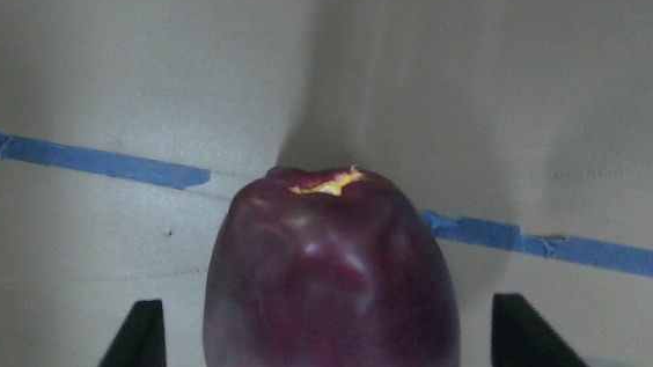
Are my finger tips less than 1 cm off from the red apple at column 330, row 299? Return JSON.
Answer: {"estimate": false}
